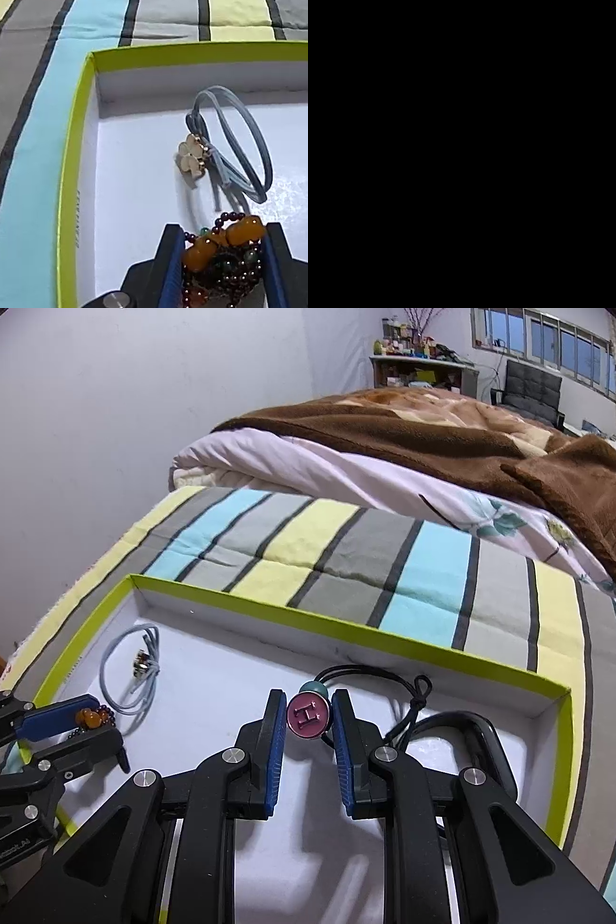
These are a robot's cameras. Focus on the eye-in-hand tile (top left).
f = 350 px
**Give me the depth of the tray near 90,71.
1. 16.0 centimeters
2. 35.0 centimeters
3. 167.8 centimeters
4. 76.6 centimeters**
1.

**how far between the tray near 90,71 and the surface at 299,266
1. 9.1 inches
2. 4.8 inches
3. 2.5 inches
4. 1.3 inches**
2.

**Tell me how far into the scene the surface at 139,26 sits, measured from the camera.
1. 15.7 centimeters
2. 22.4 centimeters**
2.

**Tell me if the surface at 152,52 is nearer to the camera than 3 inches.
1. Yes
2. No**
2.

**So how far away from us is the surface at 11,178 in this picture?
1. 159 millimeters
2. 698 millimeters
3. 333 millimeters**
1.

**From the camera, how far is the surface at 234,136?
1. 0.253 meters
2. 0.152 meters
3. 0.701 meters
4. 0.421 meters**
2.

